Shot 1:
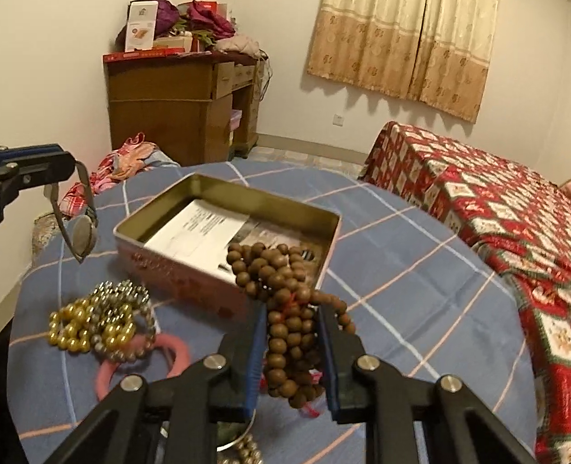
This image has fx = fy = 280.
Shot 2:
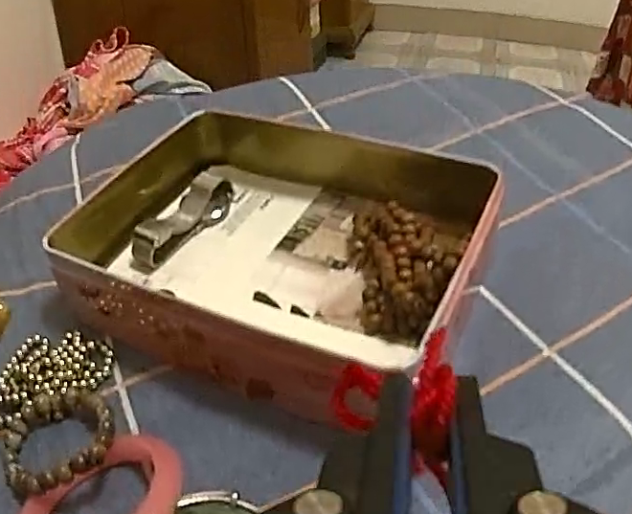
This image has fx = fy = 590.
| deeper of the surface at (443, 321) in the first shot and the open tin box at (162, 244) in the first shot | the open tin box at (162, 244) in the first shot |
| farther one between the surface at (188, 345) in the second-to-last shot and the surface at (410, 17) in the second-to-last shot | the surface at (410, 17) in the second-to-last shot |
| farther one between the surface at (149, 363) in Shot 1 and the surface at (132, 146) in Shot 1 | the surface at (132, 146) in Shot 1 |
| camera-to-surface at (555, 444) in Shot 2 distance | 0.221m |
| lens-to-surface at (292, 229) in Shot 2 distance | 0.344m |
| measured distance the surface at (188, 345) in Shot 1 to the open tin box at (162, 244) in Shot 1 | 0.133m |
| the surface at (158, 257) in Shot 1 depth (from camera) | 0.217m |
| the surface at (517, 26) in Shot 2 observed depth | 2.142m |
